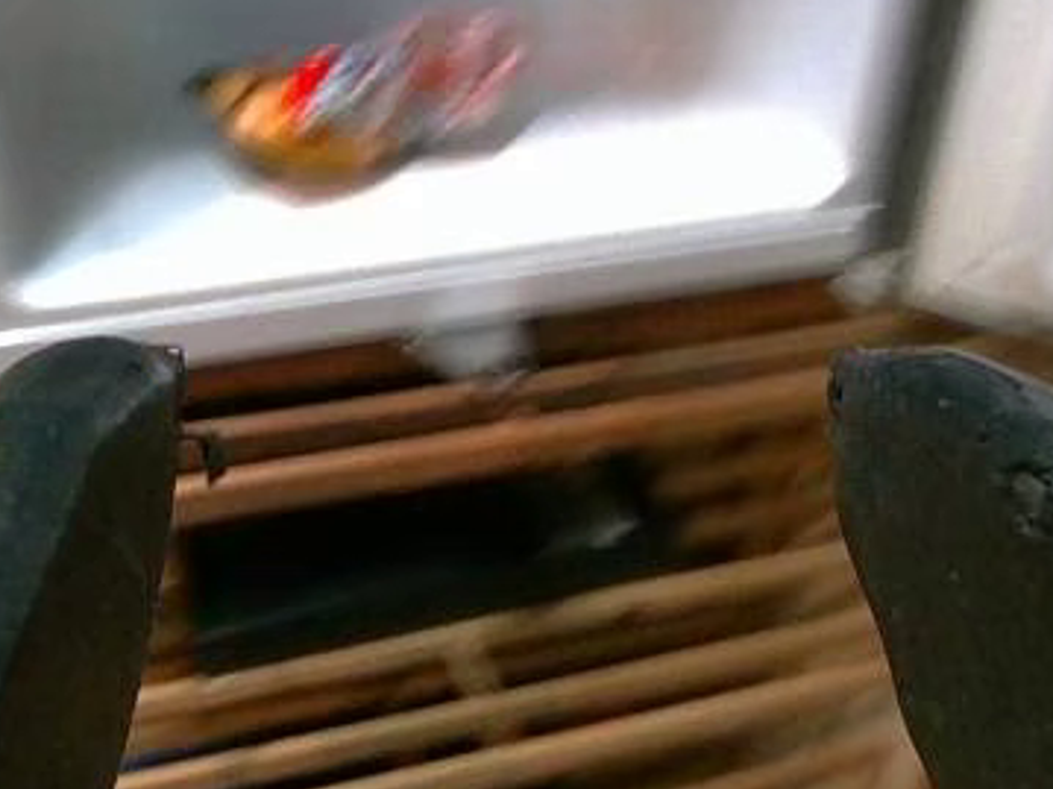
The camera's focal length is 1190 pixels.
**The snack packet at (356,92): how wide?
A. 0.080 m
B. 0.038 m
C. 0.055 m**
C

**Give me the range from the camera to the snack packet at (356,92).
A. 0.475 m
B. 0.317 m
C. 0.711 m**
A

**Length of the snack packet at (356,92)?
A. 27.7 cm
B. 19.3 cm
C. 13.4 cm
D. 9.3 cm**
C

